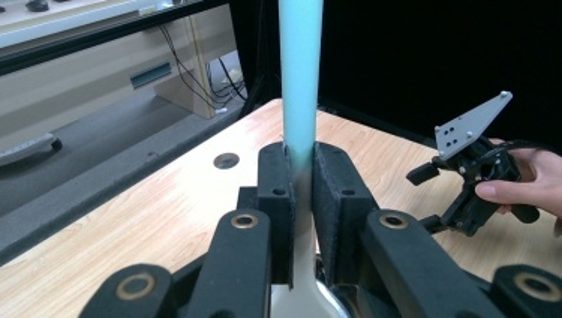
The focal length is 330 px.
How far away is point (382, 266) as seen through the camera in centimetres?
6.4

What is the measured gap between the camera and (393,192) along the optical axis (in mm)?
523

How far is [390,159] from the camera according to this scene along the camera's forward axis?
586 mm

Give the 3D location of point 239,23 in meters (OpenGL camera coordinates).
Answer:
(-0.218, 0.702, -1.655)

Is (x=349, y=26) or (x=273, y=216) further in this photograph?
(x=349, y=26)

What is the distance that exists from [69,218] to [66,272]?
109.7 cm

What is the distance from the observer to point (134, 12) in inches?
51.43

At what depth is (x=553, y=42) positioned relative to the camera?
2.385 ft

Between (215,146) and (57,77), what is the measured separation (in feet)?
3.270

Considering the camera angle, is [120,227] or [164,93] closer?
[120,227]

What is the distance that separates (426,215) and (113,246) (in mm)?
462

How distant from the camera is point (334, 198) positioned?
0.078m

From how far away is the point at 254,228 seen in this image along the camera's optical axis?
68mm

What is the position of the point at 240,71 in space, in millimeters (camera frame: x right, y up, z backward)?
(-271, 585, -2147)

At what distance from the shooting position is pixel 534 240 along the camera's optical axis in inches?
17.36

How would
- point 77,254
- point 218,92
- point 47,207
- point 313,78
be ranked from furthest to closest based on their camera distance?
point 218,92 → point 47,207 → point 77,254 → point 313,78

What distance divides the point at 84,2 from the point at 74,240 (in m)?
1.195

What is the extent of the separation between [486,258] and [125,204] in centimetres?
53.6

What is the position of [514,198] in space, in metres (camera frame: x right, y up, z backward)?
(0.243, -0.041, -0.347)

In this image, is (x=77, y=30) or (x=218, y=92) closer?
(x=77, y=30)

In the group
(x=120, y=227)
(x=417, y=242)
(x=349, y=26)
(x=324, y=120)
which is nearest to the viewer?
(x=417, y=242)

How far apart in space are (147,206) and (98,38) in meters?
0.768

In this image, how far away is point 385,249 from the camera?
0.207ft
